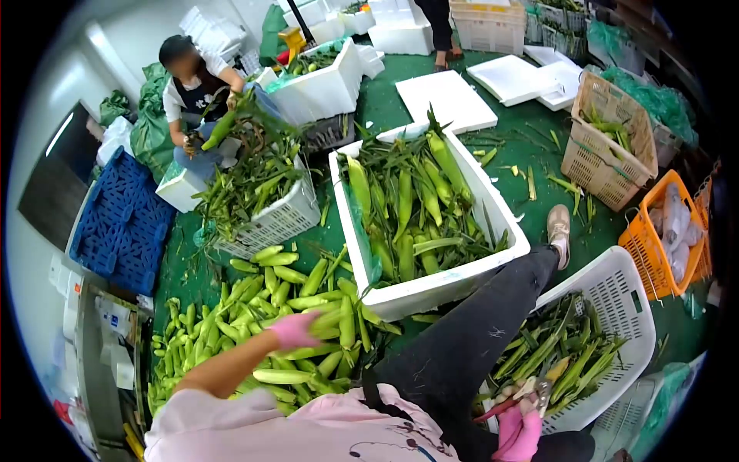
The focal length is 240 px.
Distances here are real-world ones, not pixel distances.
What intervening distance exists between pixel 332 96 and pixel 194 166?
2.909ft

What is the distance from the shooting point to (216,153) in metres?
1.15

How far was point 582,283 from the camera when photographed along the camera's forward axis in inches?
22.87

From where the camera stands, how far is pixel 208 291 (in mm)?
1176

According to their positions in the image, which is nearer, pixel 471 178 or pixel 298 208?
pixel 471 178

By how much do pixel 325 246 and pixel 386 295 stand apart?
22.79 inches

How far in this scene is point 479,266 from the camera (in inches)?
19.86

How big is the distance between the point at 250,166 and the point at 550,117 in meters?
1.73

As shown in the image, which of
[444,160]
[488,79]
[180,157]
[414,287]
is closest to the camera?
[414,287]

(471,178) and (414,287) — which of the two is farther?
(471,178)

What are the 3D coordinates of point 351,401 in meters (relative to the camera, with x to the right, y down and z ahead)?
(-0.025, 0.303, 0.331)

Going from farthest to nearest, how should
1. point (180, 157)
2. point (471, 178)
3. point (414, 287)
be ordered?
point (180, 157) > point (471, 178) > point (414, 287)

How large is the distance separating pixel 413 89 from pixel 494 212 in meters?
1.05

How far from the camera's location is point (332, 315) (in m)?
0.56

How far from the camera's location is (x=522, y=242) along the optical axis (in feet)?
1.65

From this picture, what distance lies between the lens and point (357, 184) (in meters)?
0.77

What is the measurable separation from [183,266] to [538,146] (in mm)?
2446

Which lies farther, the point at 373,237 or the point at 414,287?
the point at 373,237

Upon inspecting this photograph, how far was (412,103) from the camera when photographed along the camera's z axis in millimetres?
1228

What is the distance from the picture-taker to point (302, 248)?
109.7 centimetres

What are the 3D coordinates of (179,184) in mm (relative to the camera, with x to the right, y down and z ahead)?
(-1095, -252, 1050)

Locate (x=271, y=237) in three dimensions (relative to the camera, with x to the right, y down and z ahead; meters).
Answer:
(-0.454, 0.047, 1.071)

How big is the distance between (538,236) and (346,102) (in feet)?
3.85
